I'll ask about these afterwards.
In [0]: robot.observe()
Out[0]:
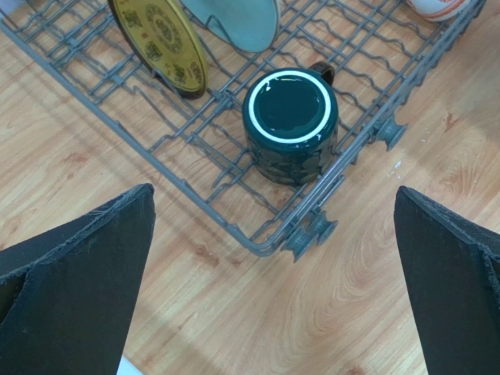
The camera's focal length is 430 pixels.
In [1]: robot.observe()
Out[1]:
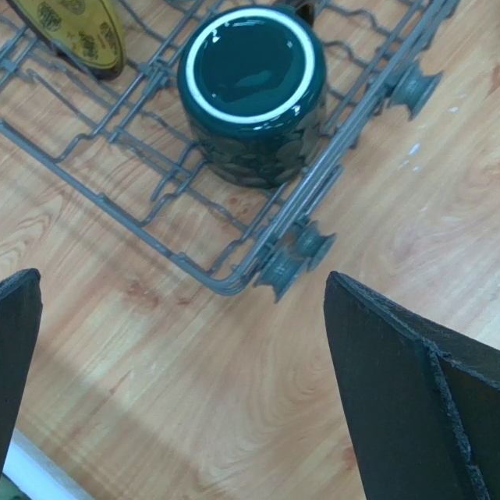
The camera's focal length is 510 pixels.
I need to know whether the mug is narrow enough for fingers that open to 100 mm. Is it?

yes

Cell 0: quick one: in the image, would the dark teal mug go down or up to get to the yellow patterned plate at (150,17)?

up

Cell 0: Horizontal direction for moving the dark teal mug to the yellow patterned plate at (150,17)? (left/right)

left

